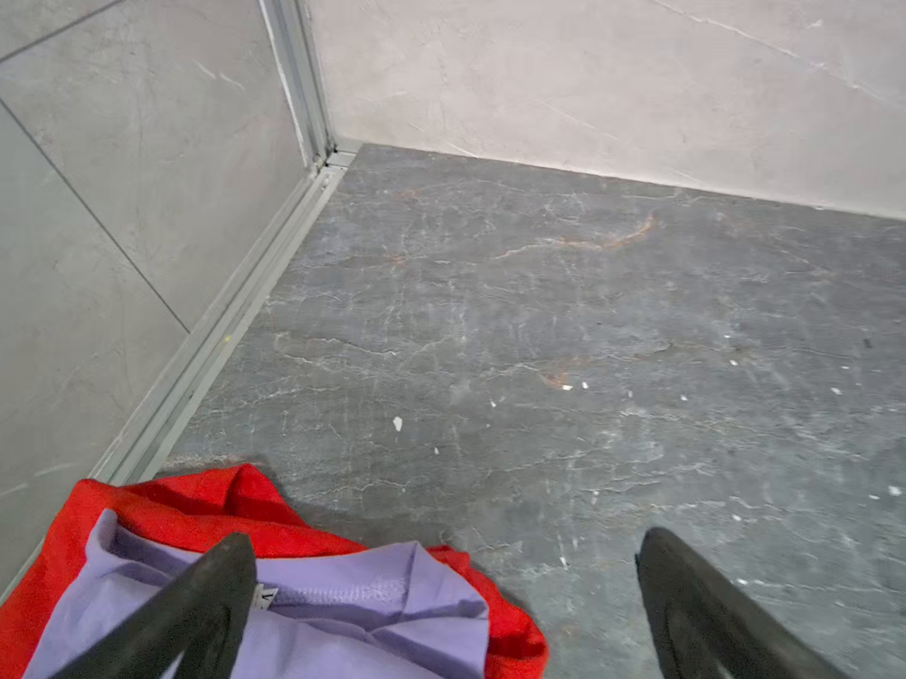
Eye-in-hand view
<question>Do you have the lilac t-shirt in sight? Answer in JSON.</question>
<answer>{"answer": true}</answer>
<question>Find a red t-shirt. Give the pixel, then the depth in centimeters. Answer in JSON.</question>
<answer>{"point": [190, 507], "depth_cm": 24}</answer>
